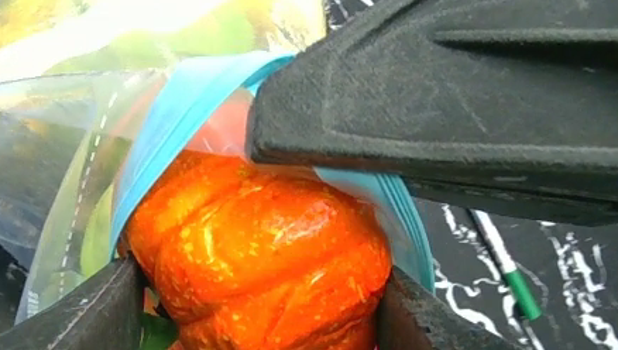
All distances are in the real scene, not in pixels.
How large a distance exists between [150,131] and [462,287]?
41.6 centimetres

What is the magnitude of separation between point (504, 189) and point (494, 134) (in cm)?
1.5

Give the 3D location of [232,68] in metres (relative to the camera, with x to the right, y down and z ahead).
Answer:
(-0.015, -0.021, 0.120)

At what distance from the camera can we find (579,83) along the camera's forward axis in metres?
0.11

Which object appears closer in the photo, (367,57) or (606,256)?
(367,57)

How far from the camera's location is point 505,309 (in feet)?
1.65

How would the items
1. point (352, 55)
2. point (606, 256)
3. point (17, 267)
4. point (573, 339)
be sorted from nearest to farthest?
point (352, 55), point (17, 267), point (573, 339), point (606, 256)

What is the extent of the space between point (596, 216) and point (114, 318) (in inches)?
4.12

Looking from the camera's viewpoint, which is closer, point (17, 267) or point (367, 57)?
point (367, 57)

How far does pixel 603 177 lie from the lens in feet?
0.34

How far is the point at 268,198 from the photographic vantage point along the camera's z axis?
0.12m

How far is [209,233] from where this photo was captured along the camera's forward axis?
115 mm

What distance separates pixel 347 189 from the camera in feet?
0.40

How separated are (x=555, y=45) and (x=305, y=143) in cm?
4.6

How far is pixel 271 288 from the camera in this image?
4.56 inches

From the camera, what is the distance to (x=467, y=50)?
10.9cm

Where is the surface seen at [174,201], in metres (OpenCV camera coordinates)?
(-0.027, 0.005, 0.120)

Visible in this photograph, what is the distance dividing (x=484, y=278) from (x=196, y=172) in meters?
0.43

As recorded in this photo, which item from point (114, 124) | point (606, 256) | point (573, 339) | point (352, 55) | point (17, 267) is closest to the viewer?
point (352, 55)

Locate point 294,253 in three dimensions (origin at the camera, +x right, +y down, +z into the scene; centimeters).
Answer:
(-0.3, 1.5, 11.5)

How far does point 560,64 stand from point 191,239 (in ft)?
0.24

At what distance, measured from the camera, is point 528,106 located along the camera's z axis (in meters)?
0.11

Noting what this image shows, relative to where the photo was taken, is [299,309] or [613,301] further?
[613,301]
